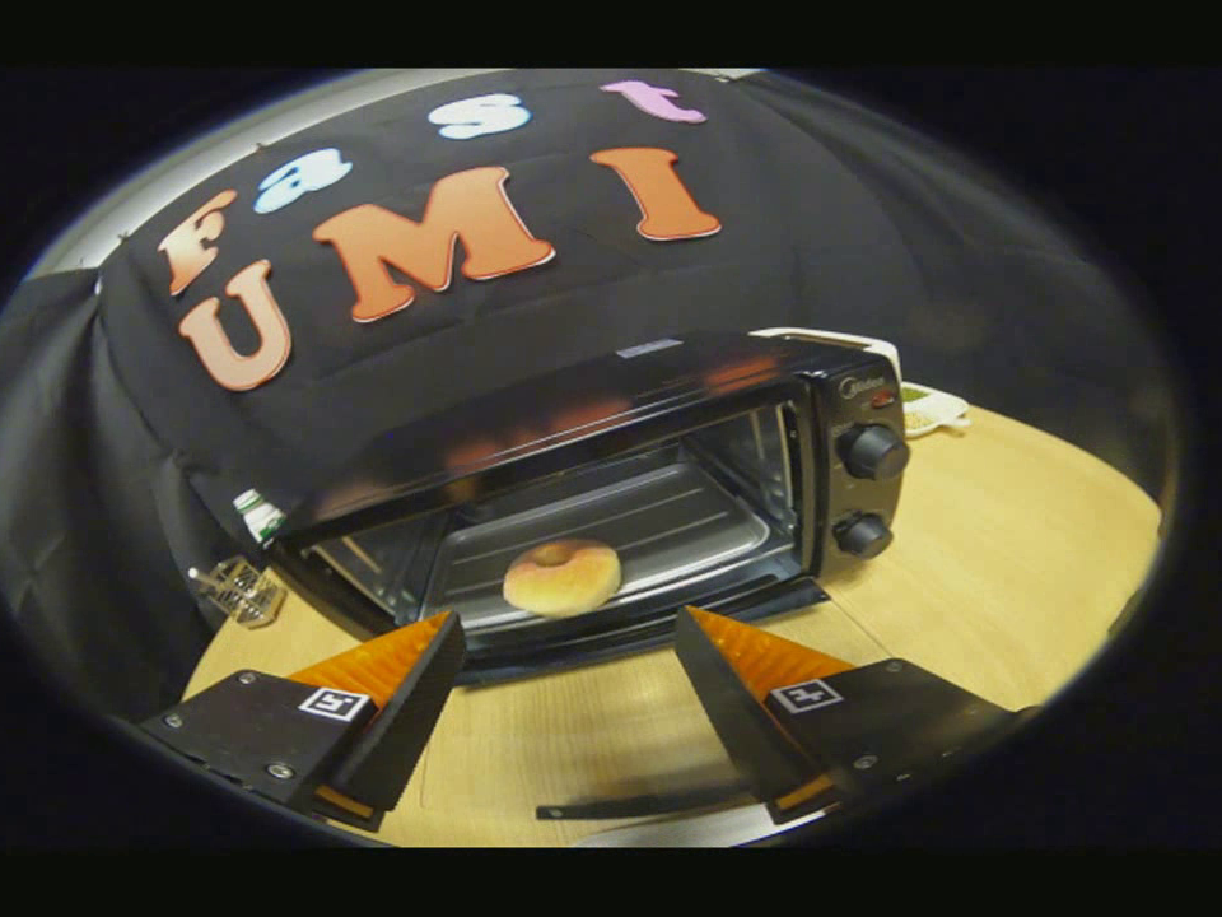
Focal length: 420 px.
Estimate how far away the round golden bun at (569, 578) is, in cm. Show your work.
Real size: about 6.7 cm
Endpoints: (504, 578), (620, 578)
Size in the image = 620 - 504 = 116 px
Depth = focal length * real size / size in the image = 420 * 6.7 / 116 = 24.3 cm
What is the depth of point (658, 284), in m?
0.755
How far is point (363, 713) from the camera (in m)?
0.072
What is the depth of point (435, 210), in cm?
66.0
